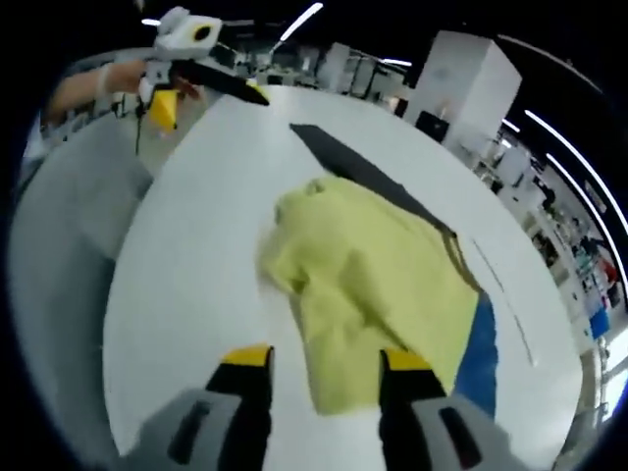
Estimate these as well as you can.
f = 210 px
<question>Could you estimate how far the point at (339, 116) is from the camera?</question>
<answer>676 millimeters</answer>
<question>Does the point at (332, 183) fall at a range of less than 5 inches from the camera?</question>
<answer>no</answer>
